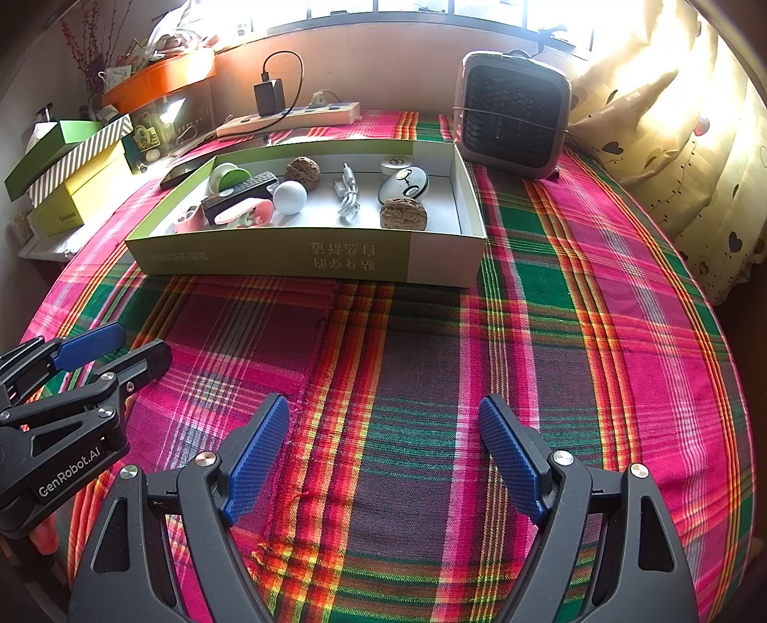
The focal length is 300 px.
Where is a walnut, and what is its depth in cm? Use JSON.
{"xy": [403, 213], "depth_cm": 17.2}
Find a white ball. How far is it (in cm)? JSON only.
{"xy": [288, 200], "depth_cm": 19.8}
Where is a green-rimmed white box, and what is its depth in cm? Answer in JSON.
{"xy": [312, 243], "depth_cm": 14.6}
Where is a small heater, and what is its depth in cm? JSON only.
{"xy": [512, 102], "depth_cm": 20.3}
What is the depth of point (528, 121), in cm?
20.9
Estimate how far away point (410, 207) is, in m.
0.17
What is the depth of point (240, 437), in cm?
8.0
